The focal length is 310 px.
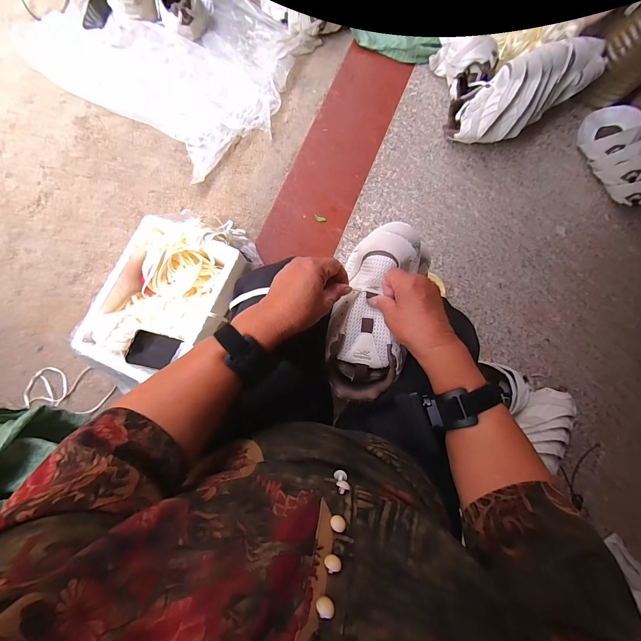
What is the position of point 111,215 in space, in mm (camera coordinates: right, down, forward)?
(-598, -302, 880)

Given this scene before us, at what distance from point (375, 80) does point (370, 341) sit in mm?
979

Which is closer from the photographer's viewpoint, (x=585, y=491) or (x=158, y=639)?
(x=158, y=639)

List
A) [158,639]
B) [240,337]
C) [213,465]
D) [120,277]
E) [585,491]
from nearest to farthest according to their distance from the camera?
[158,639] < [240,337] < [213,465] < [120,277] < [585,491]

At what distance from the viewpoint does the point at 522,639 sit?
0.17 meters

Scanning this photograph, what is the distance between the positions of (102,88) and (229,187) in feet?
1.65

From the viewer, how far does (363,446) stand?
14.15 inches

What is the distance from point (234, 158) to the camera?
912mm

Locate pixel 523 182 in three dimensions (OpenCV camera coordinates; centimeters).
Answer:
(64.8, -44.0, 98.1)

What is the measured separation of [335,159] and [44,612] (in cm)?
100.7

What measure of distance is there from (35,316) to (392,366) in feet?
3.14

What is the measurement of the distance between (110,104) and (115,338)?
0.76 m

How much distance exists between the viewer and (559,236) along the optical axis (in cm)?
96.4

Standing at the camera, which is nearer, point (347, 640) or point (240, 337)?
point (347, 640)

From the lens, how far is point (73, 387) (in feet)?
2.60

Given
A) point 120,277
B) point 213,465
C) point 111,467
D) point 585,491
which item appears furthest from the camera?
point 585,491

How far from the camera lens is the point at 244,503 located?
0.713 feet

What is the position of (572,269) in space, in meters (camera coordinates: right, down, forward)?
(0.782, -0.157, 0.952)

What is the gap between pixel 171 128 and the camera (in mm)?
904

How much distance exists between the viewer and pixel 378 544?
215 mm

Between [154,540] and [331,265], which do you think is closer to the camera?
[154,540]

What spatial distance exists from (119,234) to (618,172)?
59.08 inches

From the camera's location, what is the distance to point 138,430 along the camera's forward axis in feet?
0.84
